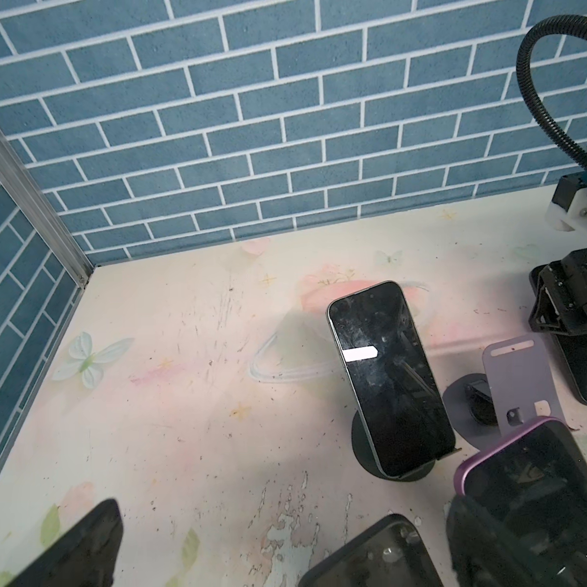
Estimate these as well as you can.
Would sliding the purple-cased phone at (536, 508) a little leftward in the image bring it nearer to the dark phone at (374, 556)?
yes
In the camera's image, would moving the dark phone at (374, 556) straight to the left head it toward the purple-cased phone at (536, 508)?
no
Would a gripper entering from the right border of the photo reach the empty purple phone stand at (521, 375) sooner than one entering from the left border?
yes
